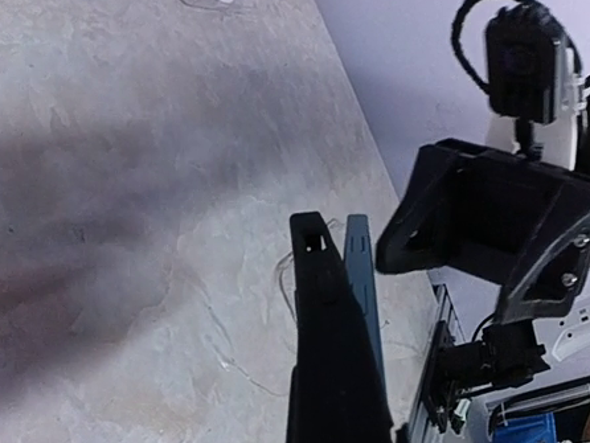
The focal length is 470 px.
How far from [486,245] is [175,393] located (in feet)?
0.579

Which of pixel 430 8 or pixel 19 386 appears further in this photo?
pixel 430 8

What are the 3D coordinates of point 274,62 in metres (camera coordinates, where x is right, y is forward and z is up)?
(-0.023, 0.453, 0.159)

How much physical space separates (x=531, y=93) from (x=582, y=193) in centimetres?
5.1

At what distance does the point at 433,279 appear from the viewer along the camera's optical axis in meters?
0.779

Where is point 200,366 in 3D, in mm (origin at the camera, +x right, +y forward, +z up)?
(-51, 237, -76)

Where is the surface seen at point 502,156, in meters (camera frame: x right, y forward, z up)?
(0.105, 0.221, 0.034)

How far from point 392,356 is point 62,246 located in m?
0.375

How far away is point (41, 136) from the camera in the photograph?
193mm

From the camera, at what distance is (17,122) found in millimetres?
184

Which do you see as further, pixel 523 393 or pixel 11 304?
pixel 523 393

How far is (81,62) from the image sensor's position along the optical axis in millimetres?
227

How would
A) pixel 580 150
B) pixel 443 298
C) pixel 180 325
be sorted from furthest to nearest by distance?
pixel 443 298 > pixel 580 150 > pixel 180 325

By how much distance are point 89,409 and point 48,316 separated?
0.136ft

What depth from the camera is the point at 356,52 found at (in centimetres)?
73.6

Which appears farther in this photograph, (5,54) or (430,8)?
(430,8)

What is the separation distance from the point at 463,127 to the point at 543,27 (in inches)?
22.23

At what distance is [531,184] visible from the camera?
0.206 meters

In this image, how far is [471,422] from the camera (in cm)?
66.9

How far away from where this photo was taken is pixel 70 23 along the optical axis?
225 mm

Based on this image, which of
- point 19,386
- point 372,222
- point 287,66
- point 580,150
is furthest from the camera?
point 372,222

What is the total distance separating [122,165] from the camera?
23.5 centimetres

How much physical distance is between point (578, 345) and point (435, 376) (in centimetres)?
18.8
